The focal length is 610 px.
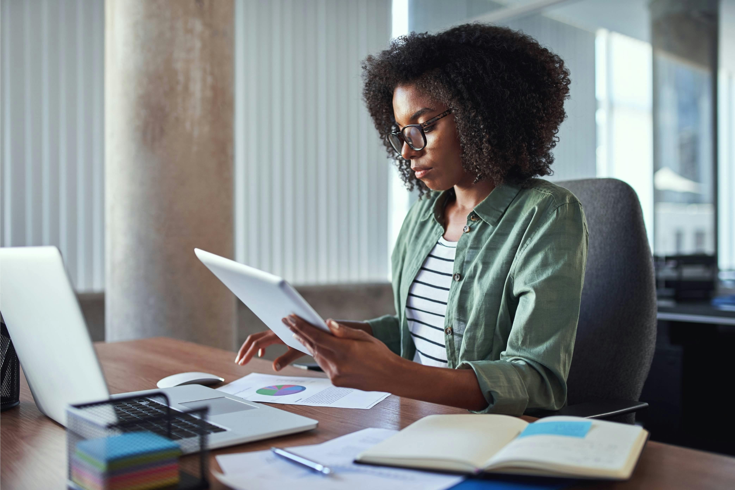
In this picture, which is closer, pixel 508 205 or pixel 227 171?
pixel 508 205

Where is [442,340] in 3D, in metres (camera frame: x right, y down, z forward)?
(0.17, 0.21, 1.38)

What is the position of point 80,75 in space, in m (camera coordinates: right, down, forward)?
(-1.38, -0.81, 2.93)

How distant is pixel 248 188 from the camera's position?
139 inches

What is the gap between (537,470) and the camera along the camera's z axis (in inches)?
26.1

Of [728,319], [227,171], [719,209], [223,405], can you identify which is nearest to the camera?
[223,405]

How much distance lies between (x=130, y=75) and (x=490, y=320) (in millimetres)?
1968

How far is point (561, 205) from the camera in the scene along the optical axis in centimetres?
121

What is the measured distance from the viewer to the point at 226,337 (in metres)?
2.76

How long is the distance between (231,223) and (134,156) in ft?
1.62

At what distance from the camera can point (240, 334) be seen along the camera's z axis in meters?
3.48

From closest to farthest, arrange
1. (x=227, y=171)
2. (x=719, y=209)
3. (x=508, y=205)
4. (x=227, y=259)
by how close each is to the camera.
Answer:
(x=227, y=259)
(x=508, y=205)
(x=227, y=171)
(x=719, y=209)

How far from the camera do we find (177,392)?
1.11m

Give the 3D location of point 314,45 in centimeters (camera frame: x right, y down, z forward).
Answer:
(-33, -123, 377)

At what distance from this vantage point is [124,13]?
253 cm

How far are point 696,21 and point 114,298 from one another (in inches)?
144

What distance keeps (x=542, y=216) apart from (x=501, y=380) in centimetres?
37

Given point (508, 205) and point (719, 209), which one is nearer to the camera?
point (508, 205)

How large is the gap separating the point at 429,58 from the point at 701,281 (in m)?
2.26

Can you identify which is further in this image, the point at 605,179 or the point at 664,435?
the point at 664,435

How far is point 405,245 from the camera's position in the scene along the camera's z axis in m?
1.64

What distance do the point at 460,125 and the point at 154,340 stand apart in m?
1.07

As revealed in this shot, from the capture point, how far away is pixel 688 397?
97.6 inches
